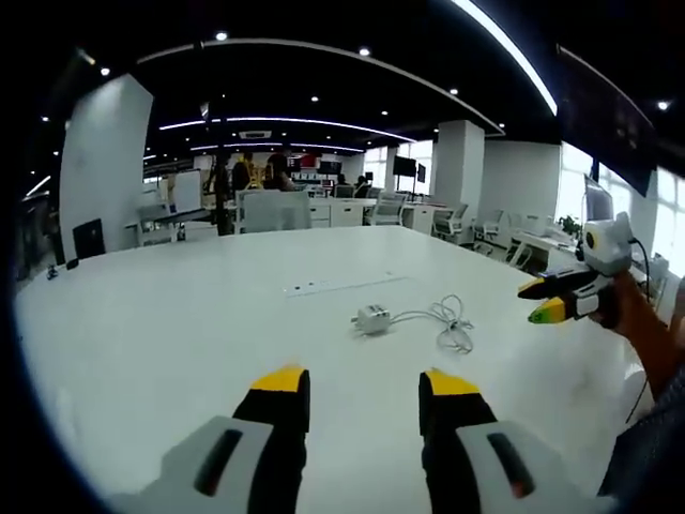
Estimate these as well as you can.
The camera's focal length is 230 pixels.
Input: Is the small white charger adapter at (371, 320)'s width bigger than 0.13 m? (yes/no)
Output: No.
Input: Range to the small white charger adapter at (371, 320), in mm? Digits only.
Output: 318
